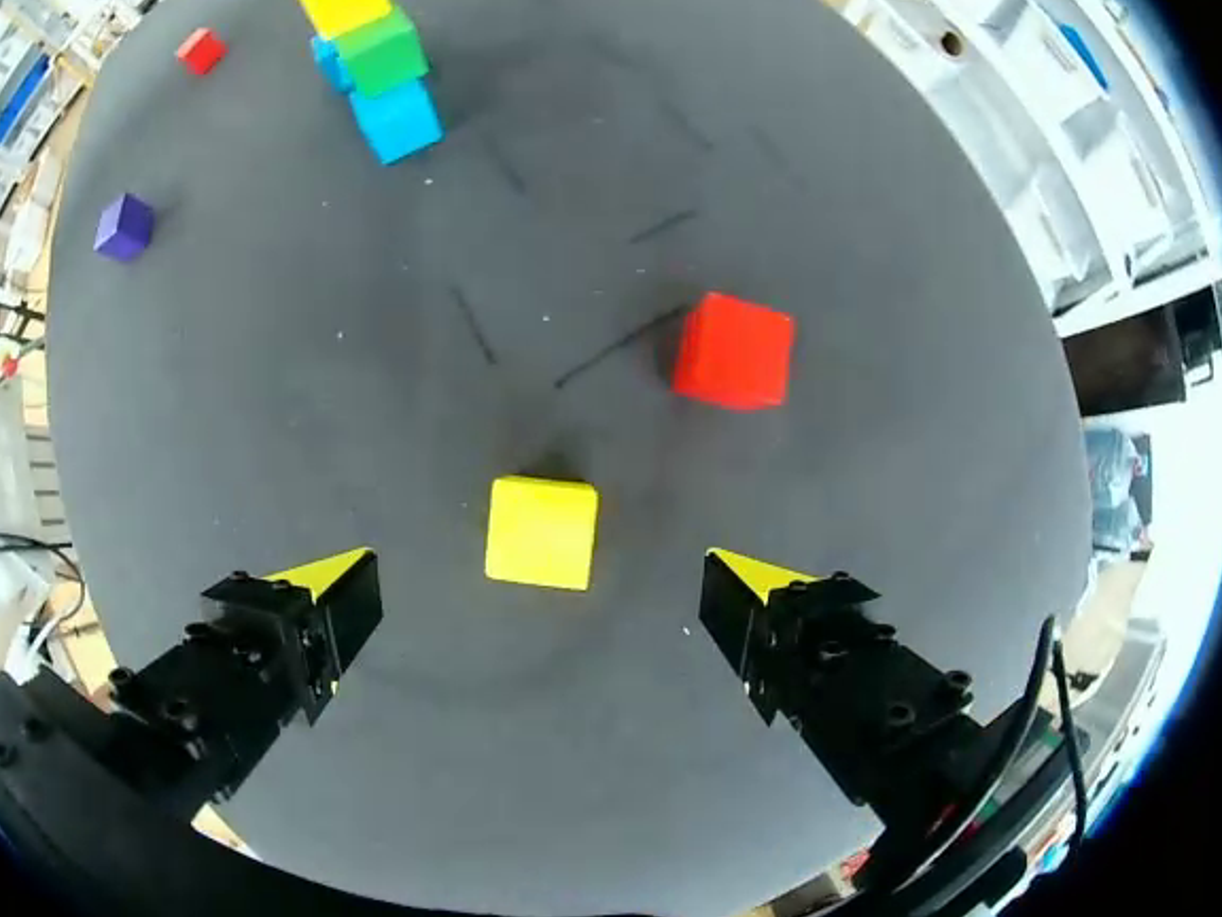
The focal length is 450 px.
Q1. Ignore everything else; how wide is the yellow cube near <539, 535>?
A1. ~3 cm.

